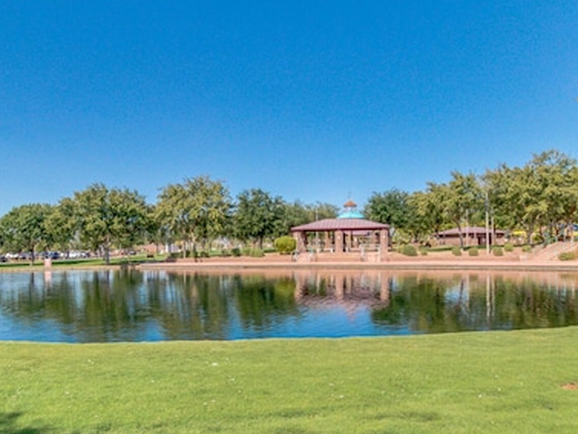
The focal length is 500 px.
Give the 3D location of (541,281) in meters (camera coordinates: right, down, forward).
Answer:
(11.74, 3.15, 25.53)

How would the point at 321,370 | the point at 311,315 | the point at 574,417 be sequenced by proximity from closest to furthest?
1. the point at 574,417
2. the point at 321,370
3. the point at 311,315

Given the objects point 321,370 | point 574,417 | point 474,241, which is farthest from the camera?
point 474,241

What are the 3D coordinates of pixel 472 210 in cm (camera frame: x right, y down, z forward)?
(1683, -39, 5007)

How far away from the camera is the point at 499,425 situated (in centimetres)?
399

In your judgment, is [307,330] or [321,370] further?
[307,330]

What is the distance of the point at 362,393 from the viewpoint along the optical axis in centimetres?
482

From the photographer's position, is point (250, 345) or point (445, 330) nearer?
point (250, 345)

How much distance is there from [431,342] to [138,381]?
16.5ft

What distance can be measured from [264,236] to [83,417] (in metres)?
54.7

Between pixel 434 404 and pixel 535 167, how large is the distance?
144 ft

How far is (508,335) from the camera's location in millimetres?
9111

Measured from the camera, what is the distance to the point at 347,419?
402cm

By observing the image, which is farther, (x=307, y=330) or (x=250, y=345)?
(x=307, y=330)

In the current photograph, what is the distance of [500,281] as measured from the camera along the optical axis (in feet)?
84.9

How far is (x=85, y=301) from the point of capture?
63.9 feet

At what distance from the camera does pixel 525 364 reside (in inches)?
248

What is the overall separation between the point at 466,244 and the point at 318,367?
67451 mm

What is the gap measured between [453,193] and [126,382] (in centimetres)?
4669

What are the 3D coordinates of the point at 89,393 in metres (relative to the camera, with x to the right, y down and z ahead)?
(-1.94, 1.72, 4.52)

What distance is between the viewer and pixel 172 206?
4650 centimetres

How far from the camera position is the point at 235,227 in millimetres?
53907

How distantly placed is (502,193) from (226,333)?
39018 millimetres
